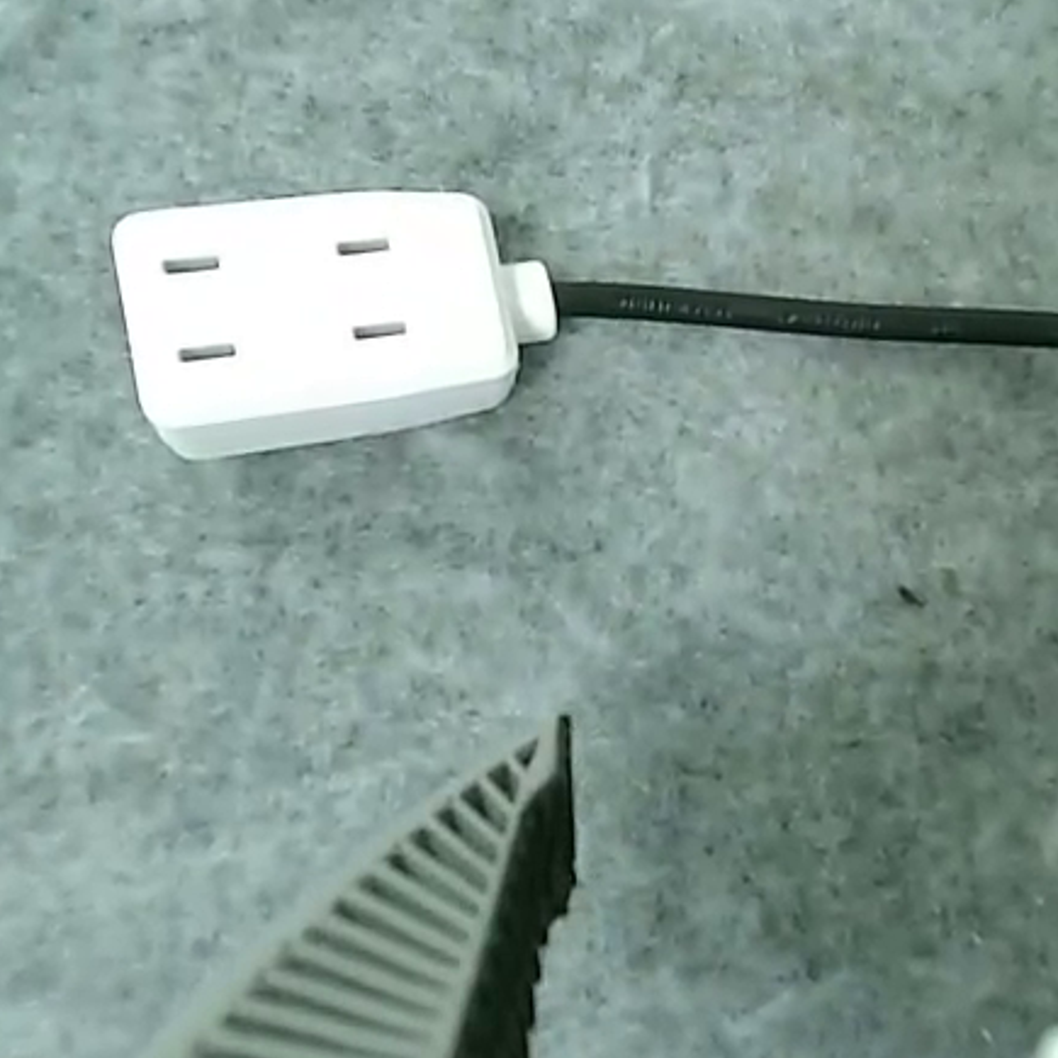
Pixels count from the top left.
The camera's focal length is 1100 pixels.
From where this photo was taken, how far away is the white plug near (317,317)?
0.143 metres

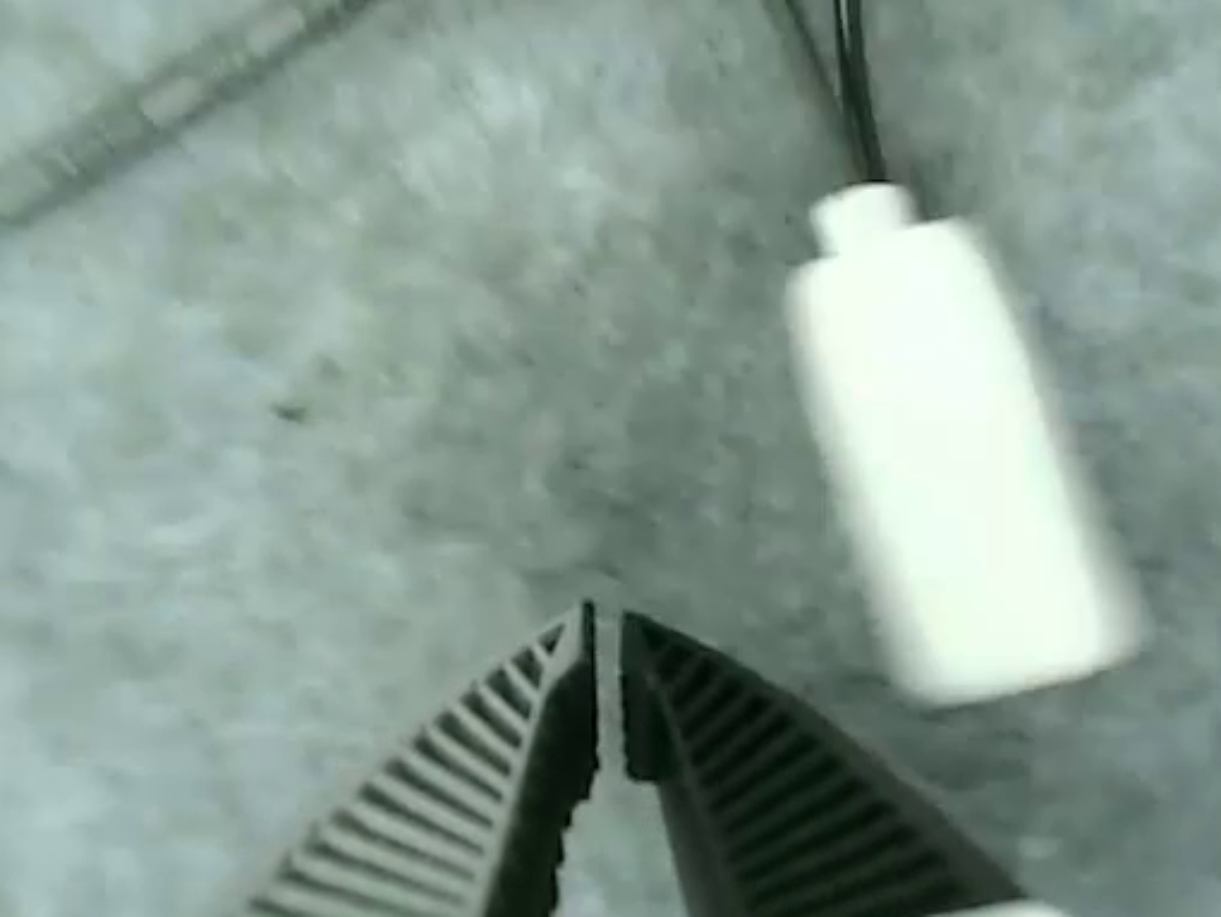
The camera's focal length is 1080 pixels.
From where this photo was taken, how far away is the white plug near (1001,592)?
0.117 metres

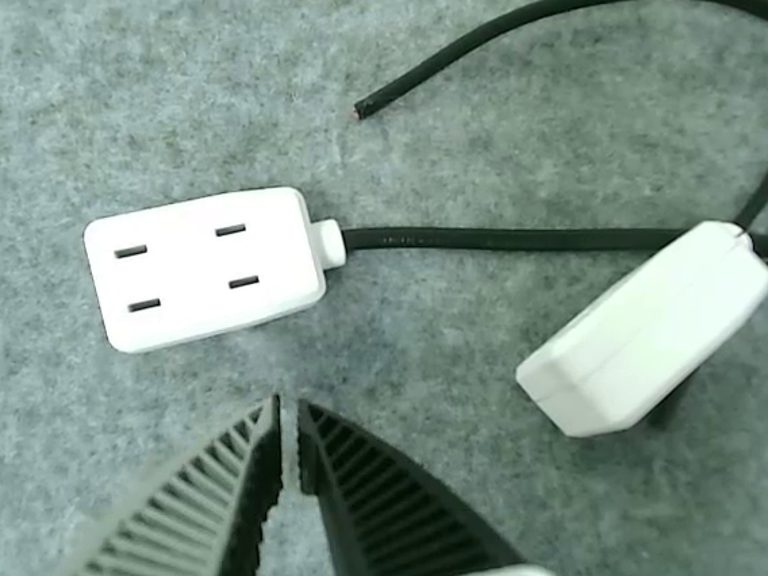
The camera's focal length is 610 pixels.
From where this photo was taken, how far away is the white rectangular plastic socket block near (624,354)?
0.120 metres

